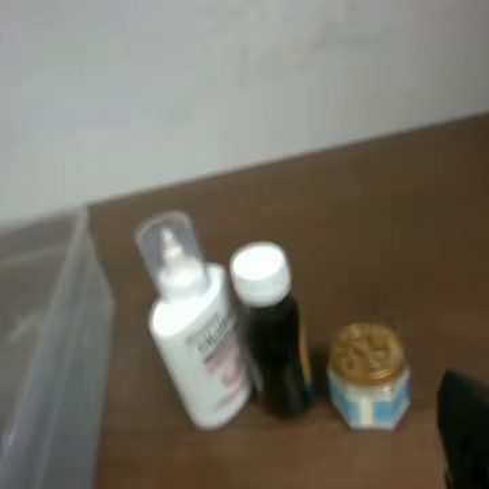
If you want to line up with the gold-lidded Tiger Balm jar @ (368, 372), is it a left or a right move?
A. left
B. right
B.
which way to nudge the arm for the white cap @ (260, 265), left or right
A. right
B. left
A.
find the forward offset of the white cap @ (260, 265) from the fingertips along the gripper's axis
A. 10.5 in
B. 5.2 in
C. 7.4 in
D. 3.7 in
B.
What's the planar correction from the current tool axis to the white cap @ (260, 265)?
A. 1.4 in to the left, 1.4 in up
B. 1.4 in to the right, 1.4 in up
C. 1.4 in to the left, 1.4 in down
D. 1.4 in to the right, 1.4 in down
D.
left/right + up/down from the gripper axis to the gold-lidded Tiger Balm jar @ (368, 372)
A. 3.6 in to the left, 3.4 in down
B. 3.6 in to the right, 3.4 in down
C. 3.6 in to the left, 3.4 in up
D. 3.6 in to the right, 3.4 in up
B.
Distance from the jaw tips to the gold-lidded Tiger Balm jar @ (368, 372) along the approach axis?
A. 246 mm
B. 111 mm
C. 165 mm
B.
